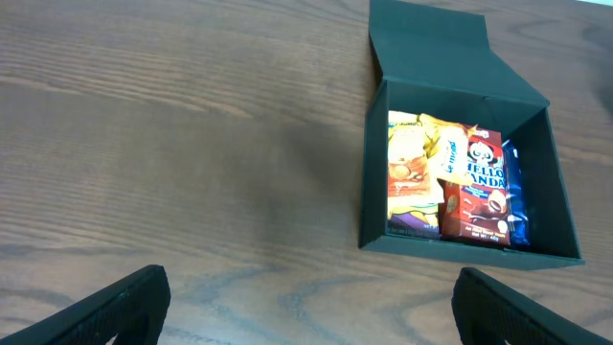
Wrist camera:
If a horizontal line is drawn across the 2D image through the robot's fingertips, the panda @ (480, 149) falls above it.
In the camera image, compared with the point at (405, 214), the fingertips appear lower.
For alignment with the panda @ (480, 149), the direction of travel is right.
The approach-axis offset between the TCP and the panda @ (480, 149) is 269 millimetres.
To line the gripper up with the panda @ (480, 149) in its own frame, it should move 201 millimetres right and 63 millimetres down.
